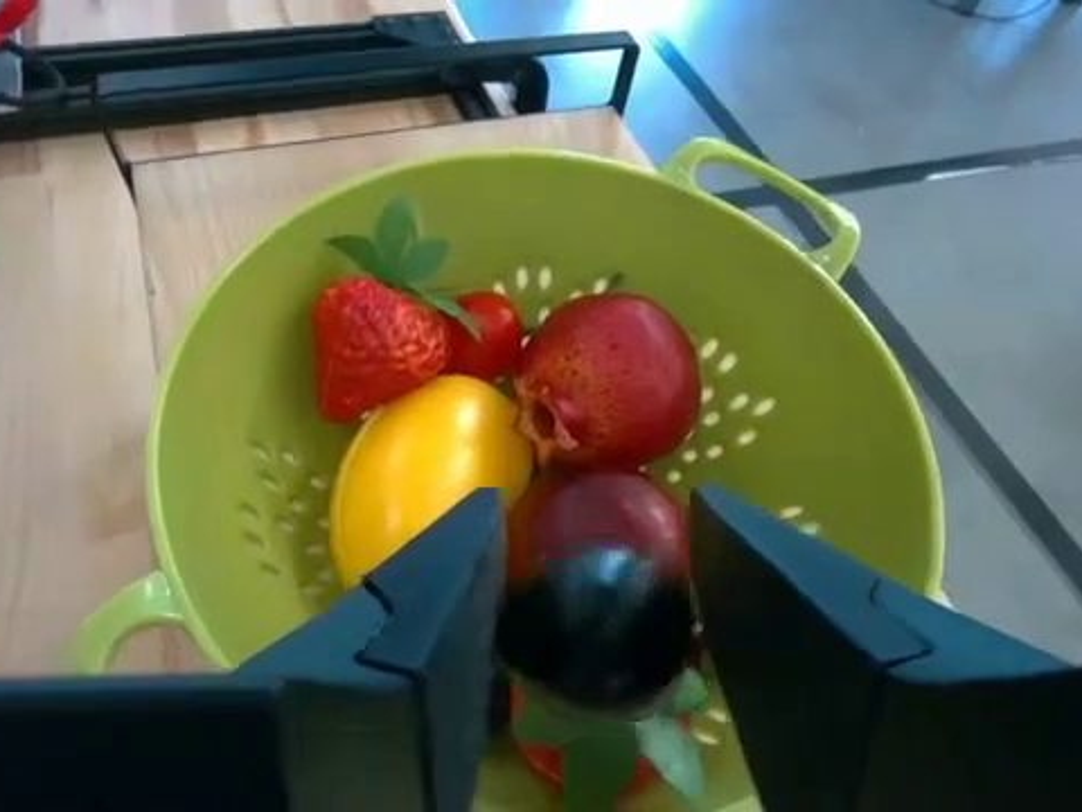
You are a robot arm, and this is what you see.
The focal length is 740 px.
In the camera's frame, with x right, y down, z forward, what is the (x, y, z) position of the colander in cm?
(0.5, -4.7, 19.0)
